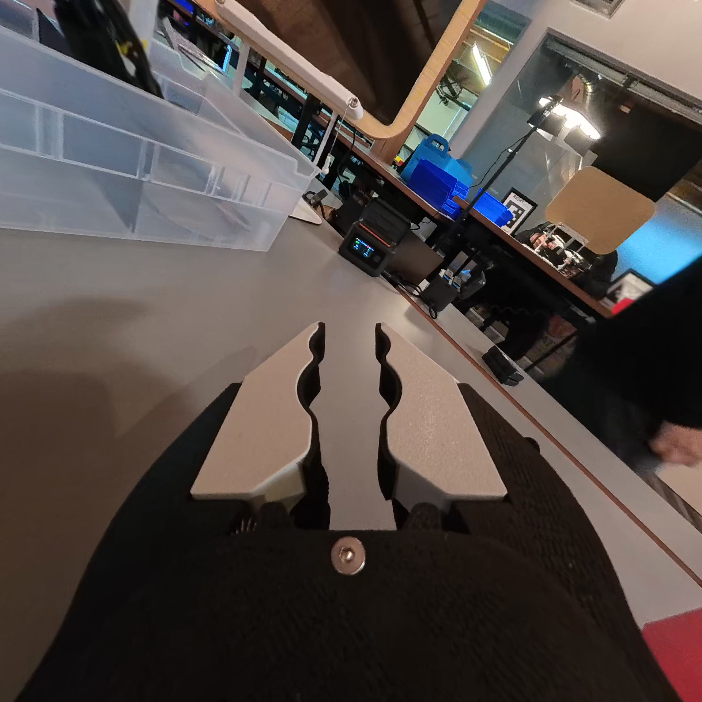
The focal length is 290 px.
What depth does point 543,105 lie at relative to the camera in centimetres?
128.6

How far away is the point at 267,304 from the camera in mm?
266

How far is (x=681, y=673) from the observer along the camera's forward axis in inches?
7.37

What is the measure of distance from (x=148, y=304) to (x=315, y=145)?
3289 millimetres

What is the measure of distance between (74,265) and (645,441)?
2.785ft

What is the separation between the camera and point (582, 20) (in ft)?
8.823

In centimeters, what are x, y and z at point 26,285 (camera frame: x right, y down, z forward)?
(-17.6, -3.6, 16.0)

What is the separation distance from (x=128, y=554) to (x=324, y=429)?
15.0 cm

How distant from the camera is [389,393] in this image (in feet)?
0.349

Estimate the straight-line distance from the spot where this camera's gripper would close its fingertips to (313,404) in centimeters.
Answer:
8.3

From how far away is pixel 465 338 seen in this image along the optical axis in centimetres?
50.6

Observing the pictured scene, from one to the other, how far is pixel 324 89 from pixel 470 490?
0.501 meters

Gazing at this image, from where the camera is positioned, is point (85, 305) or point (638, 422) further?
point (638, 422)

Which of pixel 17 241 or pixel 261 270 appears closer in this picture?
pixel 17 241

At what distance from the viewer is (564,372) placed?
0.794 metres

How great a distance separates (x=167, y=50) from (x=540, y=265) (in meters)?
1.538

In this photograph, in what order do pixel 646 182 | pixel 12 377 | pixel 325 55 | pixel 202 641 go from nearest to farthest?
pixel 202 641
pixel 12 377
pixel 325 55
pixel 646 182

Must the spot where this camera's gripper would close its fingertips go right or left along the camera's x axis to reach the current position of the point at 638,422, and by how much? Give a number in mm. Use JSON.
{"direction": "right", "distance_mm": 545}

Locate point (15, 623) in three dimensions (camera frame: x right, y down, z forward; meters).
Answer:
(-0.099, 0.081, 0.087)

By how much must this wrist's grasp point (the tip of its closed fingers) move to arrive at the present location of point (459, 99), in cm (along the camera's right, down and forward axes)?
(133.0, -306.9, 345.8)

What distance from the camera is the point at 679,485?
114.76 inches

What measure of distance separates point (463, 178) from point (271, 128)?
2.125 meters

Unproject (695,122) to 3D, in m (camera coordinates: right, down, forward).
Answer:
(2.910, -1.930, 2.490)

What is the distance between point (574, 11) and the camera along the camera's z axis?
2705mm

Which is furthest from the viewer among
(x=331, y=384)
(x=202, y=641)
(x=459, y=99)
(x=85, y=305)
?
(x=459, y=99)

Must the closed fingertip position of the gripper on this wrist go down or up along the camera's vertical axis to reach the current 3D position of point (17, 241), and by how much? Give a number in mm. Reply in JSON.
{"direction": "up", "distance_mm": 52}
